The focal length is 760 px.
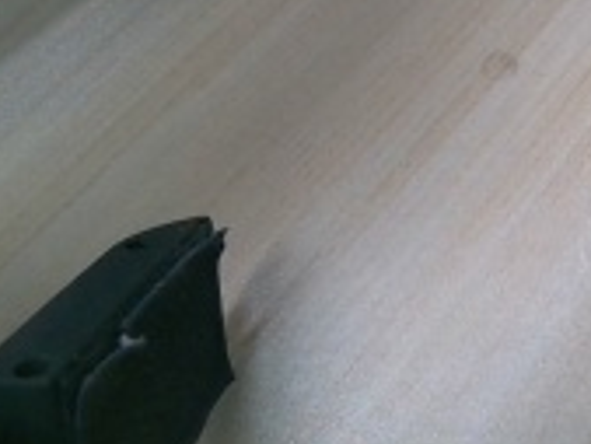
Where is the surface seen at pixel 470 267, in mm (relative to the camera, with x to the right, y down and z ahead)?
(25, 7, 107)

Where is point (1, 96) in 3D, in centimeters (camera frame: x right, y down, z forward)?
(-4.7, -2.1, 13.5)

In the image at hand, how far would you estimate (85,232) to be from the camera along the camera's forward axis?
120 mm

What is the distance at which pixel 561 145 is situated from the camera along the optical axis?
0.114m

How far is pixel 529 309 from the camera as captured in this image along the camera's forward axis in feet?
0.337

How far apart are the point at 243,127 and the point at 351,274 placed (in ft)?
0.104

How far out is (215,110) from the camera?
0.128m

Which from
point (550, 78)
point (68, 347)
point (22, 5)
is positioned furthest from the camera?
point (22, 5)

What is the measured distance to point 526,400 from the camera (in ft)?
0.318

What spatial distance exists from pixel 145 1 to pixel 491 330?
0.086 meters

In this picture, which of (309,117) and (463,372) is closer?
(463,372)

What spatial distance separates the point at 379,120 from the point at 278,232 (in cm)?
2.5

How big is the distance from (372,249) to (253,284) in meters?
0.018

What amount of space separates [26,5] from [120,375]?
0.095 metres

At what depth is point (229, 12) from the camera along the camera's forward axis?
0.452 ft

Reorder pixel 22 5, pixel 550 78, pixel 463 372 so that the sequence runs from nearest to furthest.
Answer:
pixel 463 372 < pixel 550 78 < pixel 22 5

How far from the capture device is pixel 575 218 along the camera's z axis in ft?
0.355

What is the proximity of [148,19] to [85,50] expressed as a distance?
12 mm

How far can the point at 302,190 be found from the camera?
0.118 meters

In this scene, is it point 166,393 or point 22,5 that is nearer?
point 166,393

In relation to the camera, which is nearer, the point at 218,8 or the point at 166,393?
the point at 166,393

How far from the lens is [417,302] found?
0.106m

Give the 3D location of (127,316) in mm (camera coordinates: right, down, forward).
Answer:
(-15, 9, 75)
